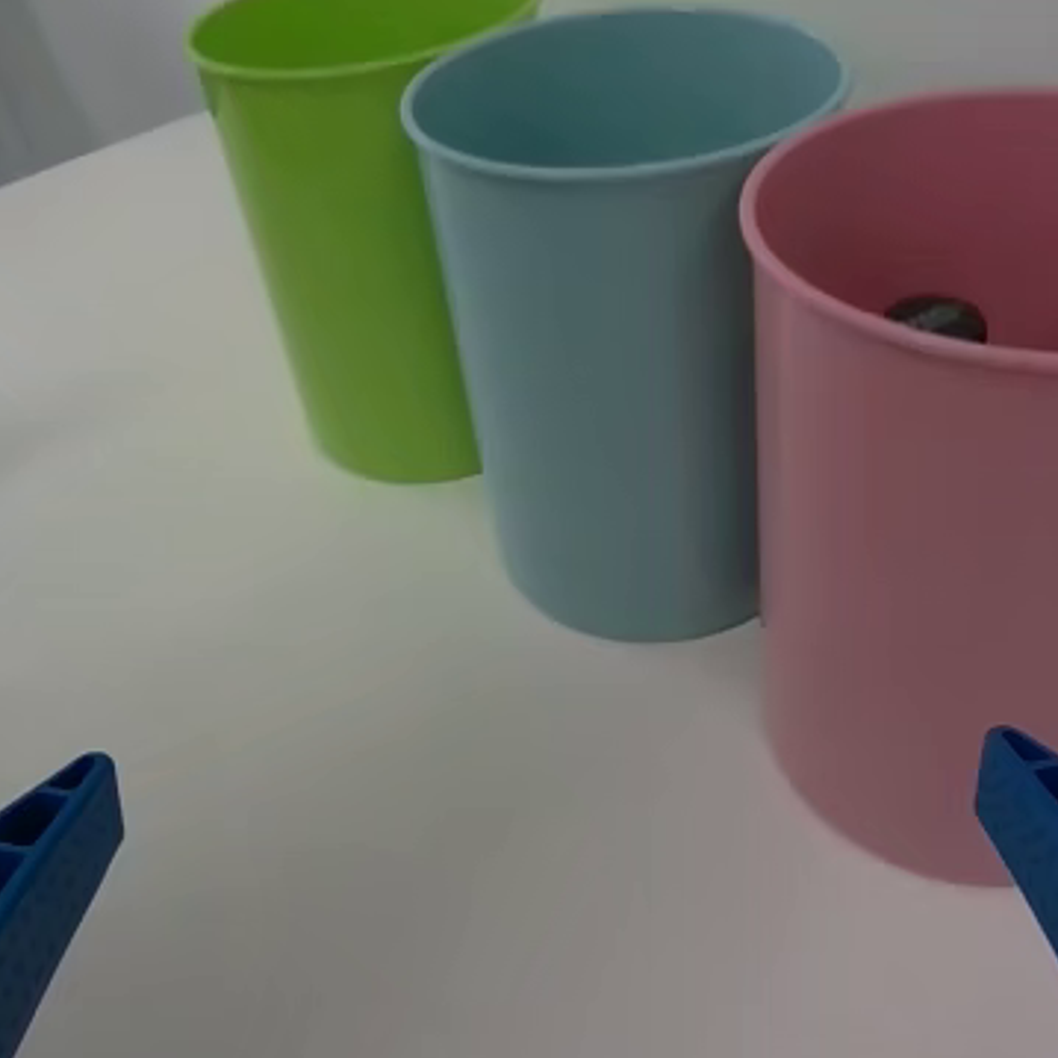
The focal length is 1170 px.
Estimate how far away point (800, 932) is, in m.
0.393
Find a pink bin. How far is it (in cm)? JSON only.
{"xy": [997, 587], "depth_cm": 31.2}
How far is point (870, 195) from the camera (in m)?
0.394
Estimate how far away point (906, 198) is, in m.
0.399
